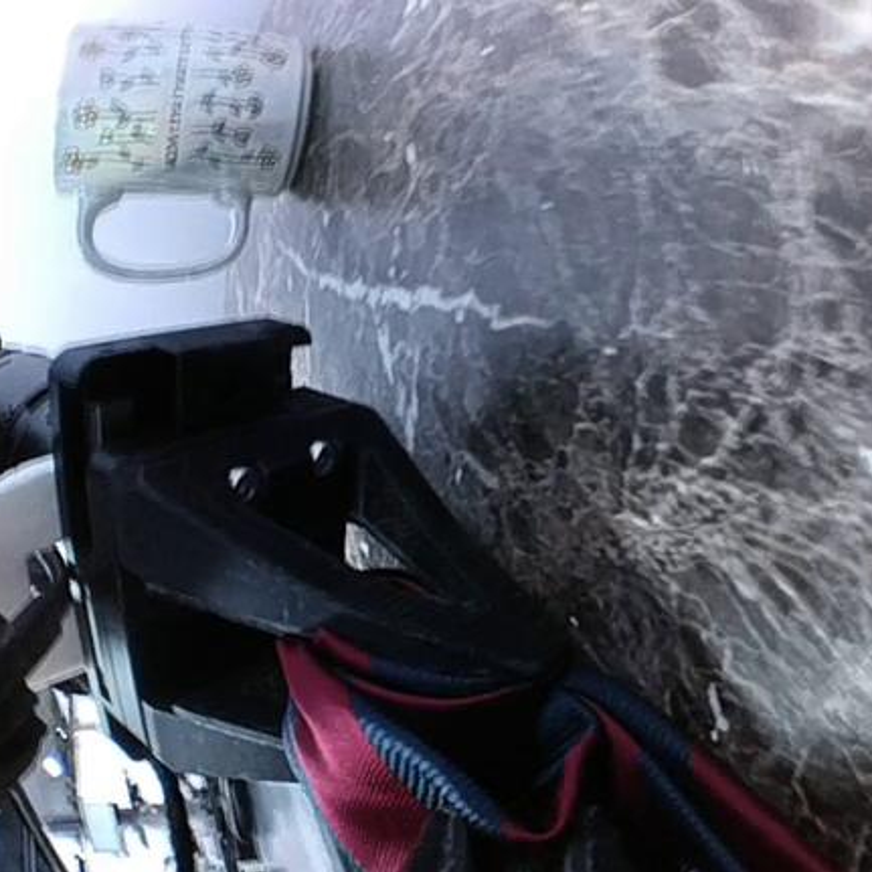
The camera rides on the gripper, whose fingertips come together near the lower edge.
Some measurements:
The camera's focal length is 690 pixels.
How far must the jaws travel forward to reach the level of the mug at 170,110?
~229 millimeters.

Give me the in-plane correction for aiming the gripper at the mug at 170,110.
150 millimeters to the left; 129 millimeters up.

